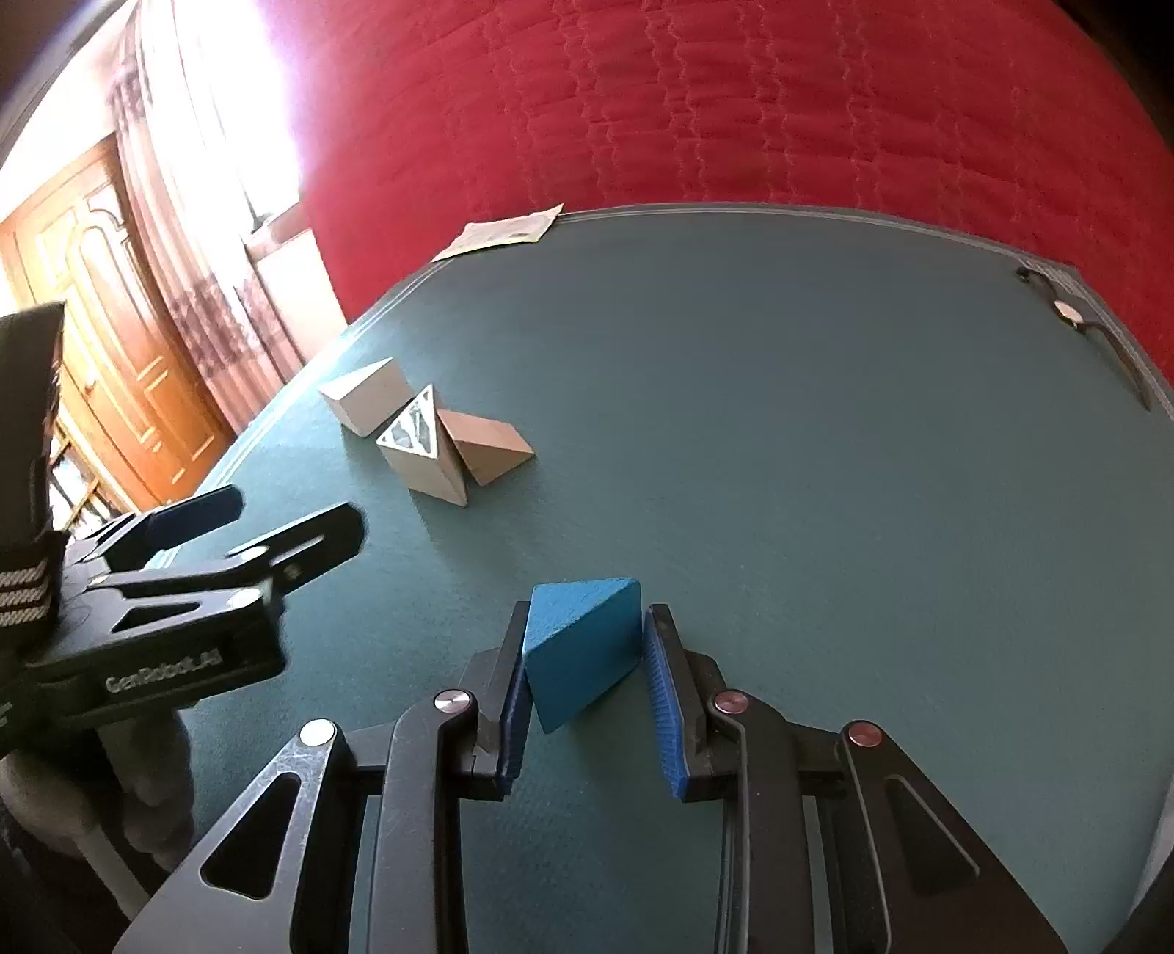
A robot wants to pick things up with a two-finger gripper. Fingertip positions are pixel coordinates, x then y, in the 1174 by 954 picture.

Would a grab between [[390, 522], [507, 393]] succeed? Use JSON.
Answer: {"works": true}

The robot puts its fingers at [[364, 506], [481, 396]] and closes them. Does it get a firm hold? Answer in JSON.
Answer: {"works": true}

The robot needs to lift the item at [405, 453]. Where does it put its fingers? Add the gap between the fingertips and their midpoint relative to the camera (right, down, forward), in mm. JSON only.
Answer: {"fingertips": [[404, 534], [486, 392]], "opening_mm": 89, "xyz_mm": [-63, -20, 198]}

